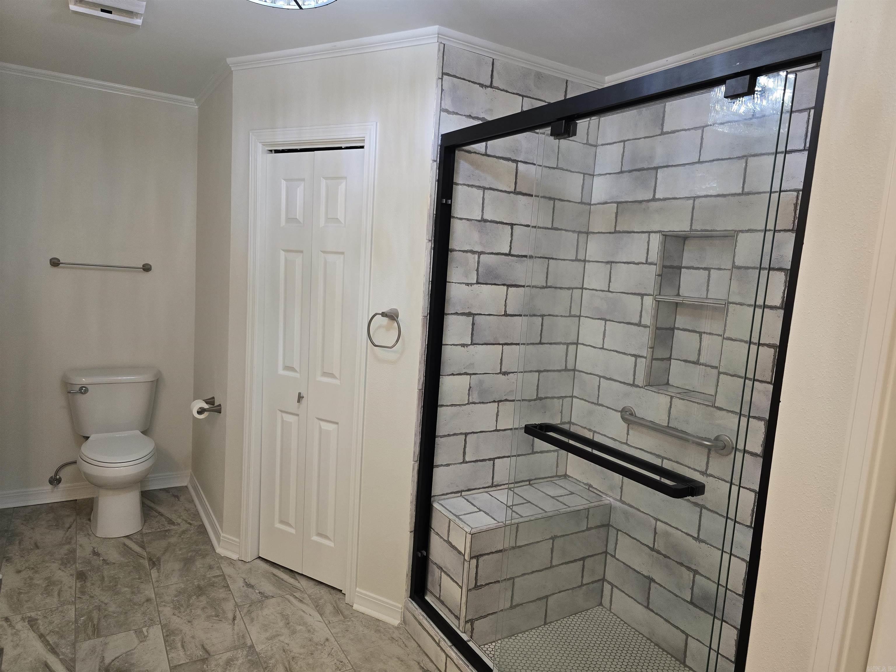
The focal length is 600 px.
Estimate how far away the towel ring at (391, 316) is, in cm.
245.8
